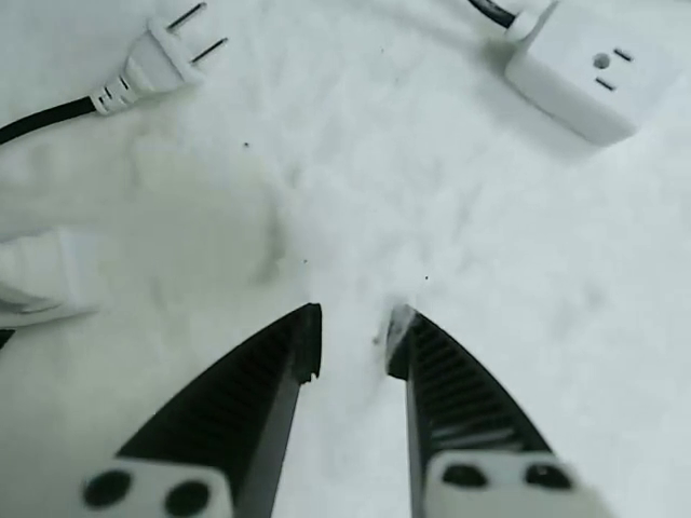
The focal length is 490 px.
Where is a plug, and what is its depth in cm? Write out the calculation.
Pixel: (600, 80)
Opposite edges: (515, 22), (652, 113)
Size in pixels = sqrt((652 - 515)^2 + (113 - 22)^2) = 164 px
Physical size ≈ 5.4 cm
Depth = focal length * physical size / size in pixels = 490 * 5.4 / 164 = 16.1 cm
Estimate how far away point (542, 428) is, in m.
0.175
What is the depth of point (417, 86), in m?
0.182
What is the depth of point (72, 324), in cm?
17.6
